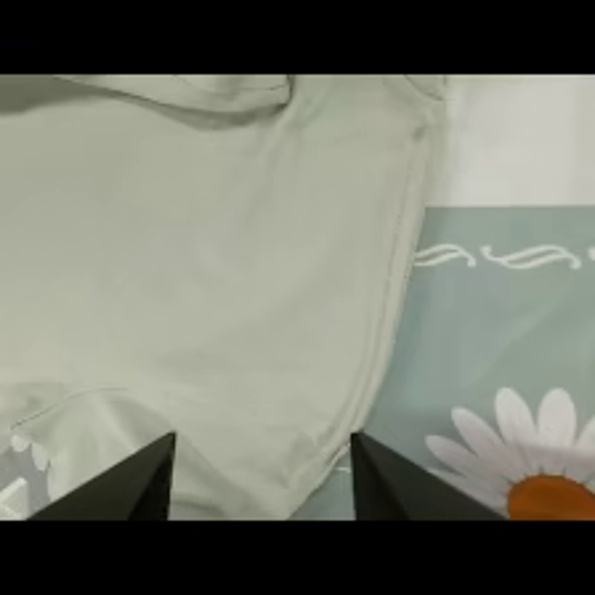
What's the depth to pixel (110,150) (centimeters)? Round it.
About 29 centimeters from the camera.
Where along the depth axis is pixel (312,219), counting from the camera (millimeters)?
Estimated at 264 millimeters.
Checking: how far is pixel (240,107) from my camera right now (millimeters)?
Its depth is about 255 millimeters.
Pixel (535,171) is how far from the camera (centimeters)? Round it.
22 centimeters.
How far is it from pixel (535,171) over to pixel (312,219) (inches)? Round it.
~4 inches
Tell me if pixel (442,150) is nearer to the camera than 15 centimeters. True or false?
false
